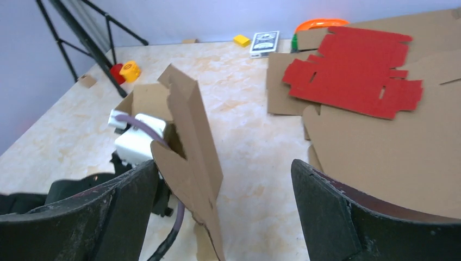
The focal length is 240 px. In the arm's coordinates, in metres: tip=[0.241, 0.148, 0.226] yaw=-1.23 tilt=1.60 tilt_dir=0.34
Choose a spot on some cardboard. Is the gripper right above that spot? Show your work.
Cardboard: pixel (284, 104)
Going straight down, the gripper lands at: (268, 256)
Offset right in the image: about 0.060 m
Offset up in the image: about 0.260 m
Image right, in the arm's axes = (cos(yaw), sin(yaw)) = (cos(-1.23), sin(-1.23)) = (0.334, -0.942)
Image up, in the arm's axes = (-sin(yaw), cos(yaw)) = (0.942, 0.334)
Move = offset right * image right + offset up * image up = 0.060 * (0.334, -0.942) + 0.260 * (0.942, 0.334) = (0.265, 0.030) m
Goal = tip + move = (0.241, 0.148) + (0.265, 0.030) = (0.506, 0.178) m
Length of the move = sqrt(0.265^2 + 0.030^2) = 0.267 m
Lined up (within 0.02 m)? 0.267 >= 0.02, so no
